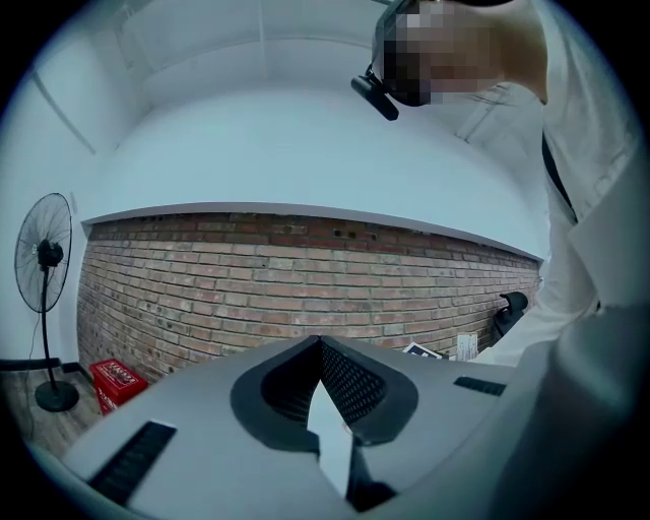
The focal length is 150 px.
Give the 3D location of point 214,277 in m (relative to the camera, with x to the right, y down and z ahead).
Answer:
(-0.551, 0.090, 0.666)

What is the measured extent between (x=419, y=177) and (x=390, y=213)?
434mm

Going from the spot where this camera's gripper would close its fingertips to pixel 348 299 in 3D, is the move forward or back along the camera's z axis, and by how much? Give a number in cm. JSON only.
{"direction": "forward", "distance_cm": 60.1}

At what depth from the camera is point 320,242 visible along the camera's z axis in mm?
771

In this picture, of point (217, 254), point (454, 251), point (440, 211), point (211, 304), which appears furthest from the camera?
point (454, 251)

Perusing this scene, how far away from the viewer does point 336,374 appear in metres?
0.083

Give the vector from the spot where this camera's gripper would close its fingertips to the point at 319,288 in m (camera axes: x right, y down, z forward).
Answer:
(-0.035, 0.084, 0.599)

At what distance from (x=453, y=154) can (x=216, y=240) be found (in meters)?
2.016

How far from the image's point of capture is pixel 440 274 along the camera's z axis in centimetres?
82.1

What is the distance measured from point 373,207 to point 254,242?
613 millimetres

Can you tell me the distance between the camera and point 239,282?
26.56 inches

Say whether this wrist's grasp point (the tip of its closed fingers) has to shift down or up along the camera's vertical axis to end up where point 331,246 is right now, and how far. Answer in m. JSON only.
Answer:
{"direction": "up", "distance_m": 0.122}

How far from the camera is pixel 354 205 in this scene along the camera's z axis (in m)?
0.685

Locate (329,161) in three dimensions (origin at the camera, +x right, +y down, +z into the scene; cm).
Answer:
(2.4, -52.8, 74.1)

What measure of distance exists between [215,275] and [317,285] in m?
0.514

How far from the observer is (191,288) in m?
0.636

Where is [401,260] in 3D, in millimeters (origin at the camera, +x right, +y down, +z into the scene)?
(430, 4, 805)

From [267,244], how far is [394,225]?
68.0cm

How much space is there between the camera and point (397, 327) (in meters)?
0.702

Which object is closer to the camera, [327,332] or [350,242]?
[327,332]

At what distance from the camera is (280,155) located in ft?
2.355

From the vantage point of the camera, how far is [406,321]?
2.351ft

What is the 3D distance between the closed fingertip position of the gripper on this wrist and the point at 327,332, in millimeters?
615

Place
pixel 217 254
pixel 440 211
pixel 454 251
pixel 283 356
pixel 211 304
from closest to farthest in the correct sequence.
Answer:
1. pixel 283 356
2. pixel 211 304
3. pixel 217 254
4. pixel 440 211
5. pixel 454 251

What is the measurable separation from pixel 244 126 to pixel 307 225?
85.8cm

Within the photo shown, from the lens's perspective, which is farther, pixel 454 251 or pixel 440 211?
pixel 454 251

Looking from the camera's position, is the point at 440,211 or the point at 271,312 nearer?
the point at 271,312
